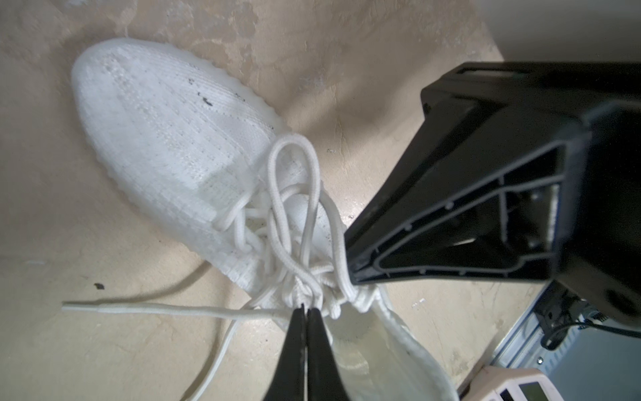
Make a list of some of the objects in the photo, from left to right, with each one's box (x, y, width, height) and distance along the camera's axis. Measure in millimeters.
- white sneaker: [64, 39, 394, 362], 120 mm
- white digital timer: [462, 366, 101, 35], 250 mm

